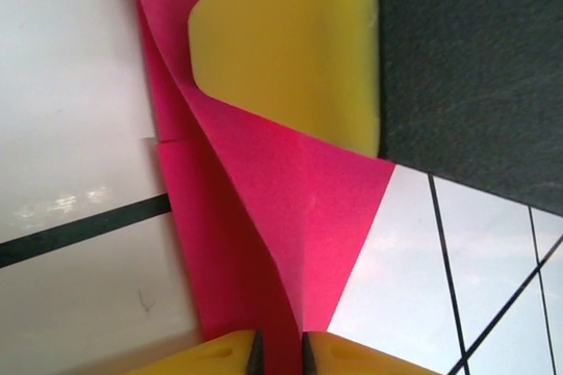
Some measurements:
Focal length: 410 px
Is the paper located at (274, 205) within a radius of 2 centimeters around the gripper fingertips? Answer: no
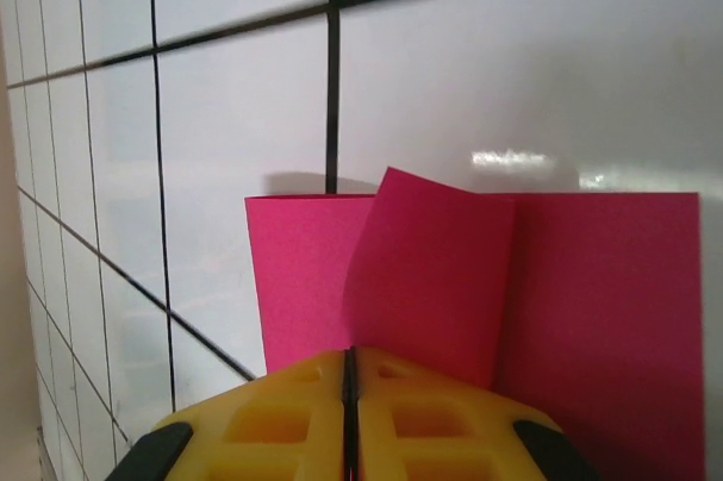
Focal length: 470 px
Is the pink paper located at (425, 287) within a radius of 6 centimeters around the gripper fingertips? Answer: yes
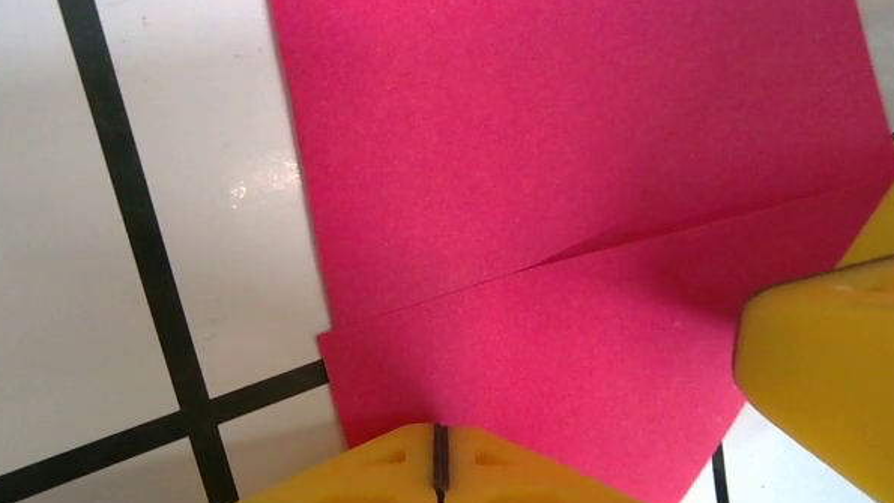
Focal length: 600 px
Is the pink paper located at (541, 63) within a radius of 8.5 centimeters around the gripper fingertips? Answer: yes
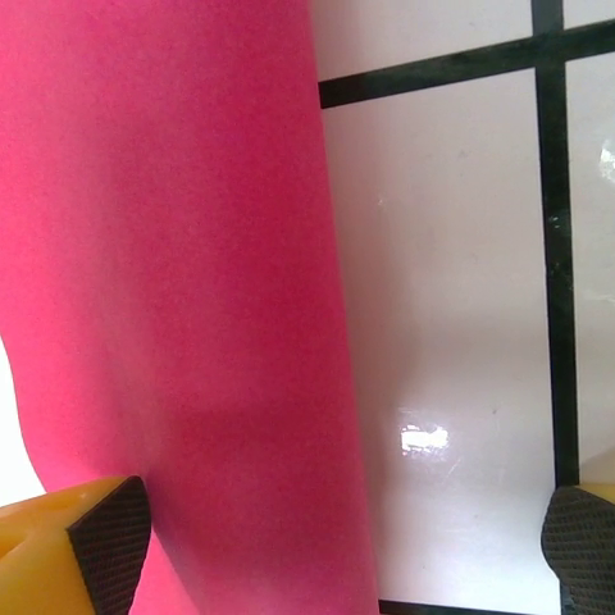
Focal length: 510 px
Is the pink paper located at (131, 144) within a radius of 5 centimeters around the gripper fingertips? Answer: no
